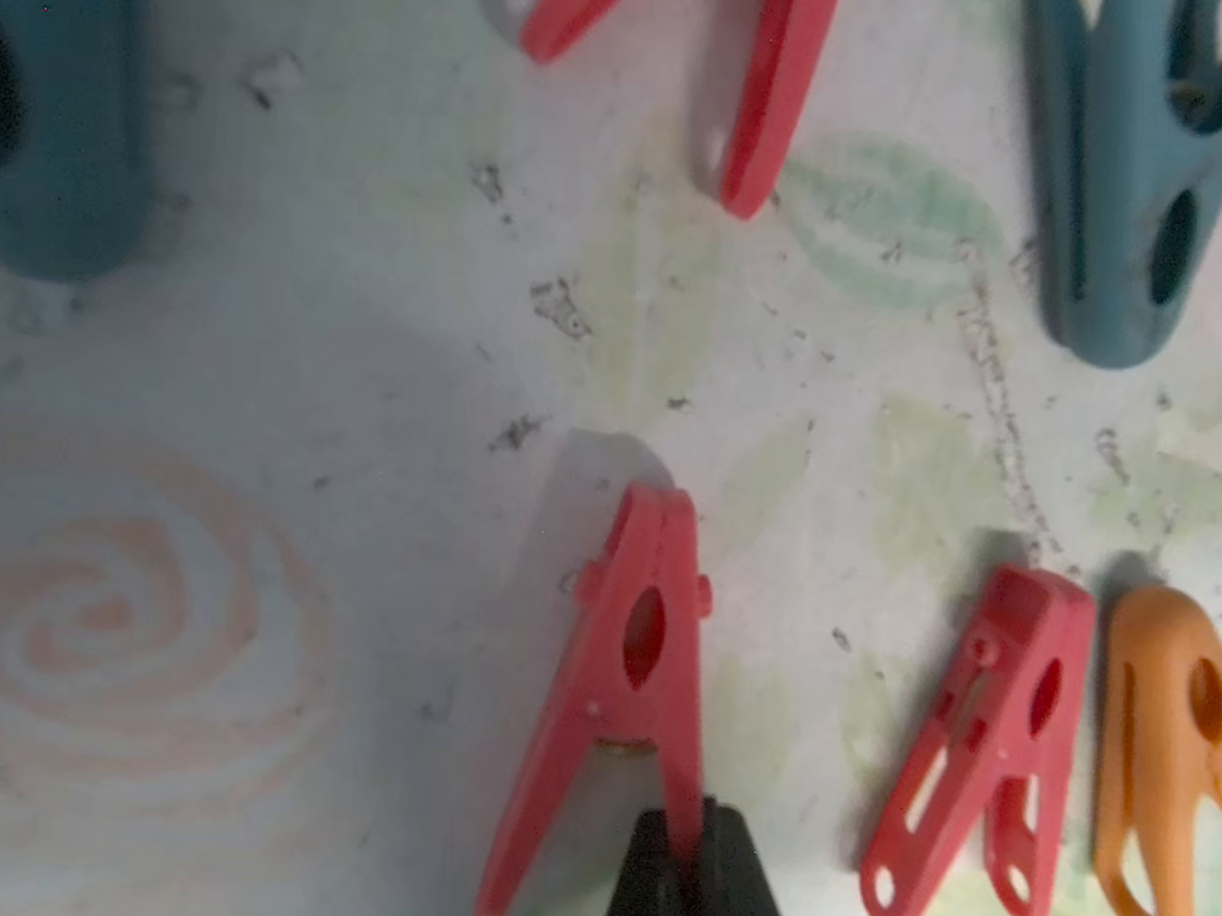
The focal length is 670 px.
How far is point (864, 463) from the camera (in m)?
0.094
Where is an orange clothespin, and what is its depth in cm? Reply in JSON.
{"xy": [1184, 741], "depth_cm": 10.4}
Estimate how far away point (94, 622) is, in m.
0.074
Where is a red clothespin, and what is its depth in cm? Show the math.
Pixel: (991, 758)
Edge pixels: (916, 742), (1071, 766)
Size in pixels = √((1071 - 916)² + (766 - 742)²) = 157 px
Physical size ≈ 2.3 cm
Distance from the camera = focal length · physical size / size in pixels = 670 · 2.3 / 157 = 9.8 cm
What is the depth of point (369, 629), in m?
0.081
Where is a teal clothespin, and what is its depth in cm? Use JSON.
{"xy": [1151, 109], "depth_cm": 7.9}
